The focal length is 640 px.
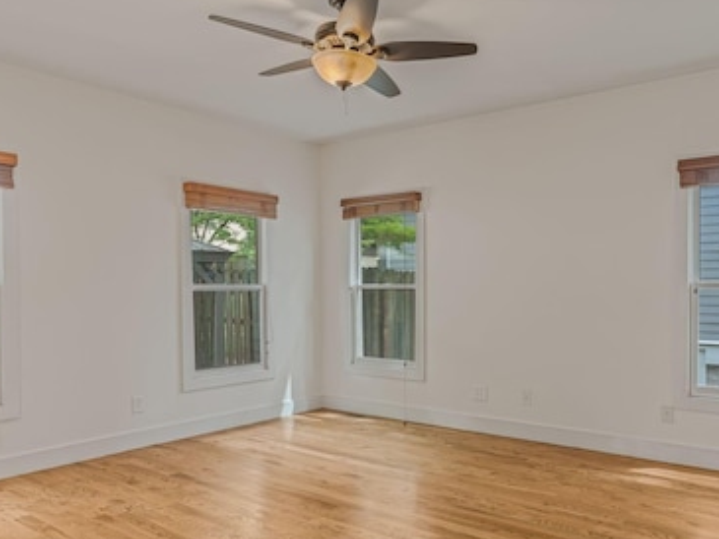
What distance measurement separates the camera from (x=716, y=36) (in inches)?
145

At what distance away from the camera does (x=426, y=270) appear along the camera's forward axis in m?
5.79

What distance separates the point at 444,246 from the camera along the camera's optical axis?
18.6ft

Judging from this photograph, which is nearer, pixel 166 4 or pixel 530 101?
pixel 166 4

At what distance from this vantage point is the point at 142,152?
17.1 feet

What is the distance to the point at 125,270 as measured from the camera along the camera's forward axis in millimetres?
5083

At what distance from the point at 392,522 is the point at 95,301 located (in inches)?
112

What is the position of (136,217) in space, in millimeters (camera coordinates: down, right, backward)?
(-397, -1709, -5165)

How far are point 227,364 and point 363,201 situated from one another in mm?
1985

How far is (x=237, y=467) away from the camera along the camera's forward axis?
450 cm

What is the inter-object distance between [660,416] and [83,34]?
4.48m

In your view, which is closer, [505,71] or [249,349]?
[505,71]

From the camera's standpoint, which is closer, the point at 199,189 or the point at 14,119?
the point at 14,119

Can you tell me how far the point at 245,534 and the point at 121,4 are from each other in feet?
9.23

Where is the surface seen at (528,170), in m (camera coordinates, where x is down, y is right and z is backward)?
(-0.80, 1.38, -5.11)

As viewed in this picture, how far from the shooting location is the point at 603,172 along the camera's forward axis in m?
4.70

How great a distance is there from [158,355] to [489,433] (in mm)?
2796

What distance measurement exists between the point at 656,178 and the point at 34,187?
434cm

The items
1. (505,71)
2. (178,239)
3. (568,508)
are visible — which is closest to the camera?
(568,508)

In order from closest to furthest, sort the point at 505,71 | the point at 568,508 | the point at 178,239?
1. the point at 568,508
2. the point at 505,71
3. the point at 178,239

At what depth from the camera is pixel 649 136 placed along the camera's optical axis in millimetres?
4483

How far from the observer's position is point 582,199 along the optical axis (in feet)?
15.8

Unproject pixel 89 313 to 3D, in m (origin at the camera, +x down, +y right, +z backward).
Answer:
(0.33, -1.96, -4.87)
